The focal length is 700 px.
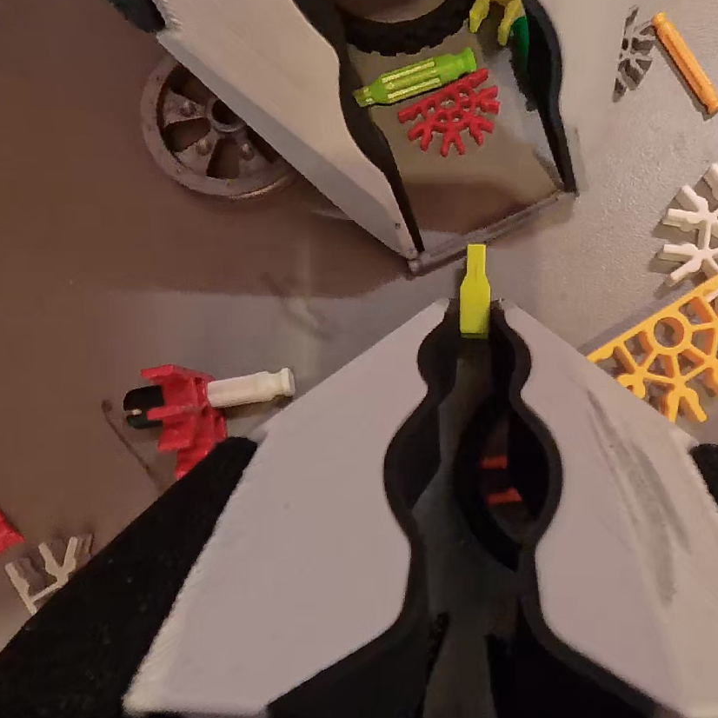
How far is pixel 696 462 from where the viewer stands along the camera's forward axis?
3.37 inches

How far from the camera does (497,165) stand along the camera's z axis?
0.514ft

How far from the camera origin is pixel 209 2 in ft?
0.356

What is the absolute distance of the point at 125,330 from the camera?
168 mm

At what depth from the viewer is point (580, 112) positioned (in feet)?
0.410

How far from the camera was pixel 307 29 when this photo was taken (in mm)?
112

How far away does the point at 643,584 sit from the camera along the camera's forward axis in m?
0.070
